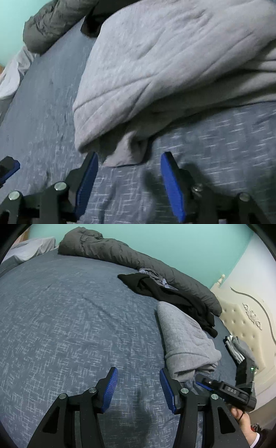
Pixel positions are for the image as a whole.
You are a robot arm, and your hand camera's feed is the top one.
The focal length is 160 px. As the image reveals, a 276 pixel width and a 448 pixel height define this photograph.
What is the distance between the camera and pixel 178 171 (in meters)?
0.09

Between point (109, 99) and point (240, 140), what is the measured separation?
123 mm

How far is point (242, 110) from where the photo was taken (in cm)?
13.2

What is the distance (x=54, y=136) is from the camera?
28.2cm

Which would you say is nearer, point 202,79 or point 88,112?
point 202,79

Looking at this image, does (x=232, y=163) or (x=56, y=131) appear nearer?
(x=232, y=163)

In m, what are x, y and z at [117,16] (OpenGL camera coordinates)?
(-0.032, 0.158, -0.234)

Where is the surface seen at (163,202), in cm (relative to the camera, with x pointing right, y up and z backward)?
(2.5, -8.4, -13.3)

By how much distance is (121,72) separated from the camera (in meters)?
0.14

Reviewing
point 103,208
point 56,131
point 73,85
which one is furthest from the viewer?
point 73,85

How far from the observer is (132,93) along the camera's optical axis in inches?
5.00

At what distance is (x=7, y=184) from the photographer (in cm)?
32.0

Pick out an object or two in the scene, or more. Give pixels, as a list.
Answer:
- folded grey sweatpants (177,50)

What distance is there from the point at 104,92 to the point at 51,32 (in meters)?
0.86

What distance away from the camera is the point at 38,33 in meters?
0.74

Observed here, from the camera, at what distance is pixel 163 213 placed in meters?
0.12

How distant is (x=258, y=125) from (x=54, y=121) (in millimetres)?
343

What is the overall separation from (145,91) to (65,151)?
0.637ft
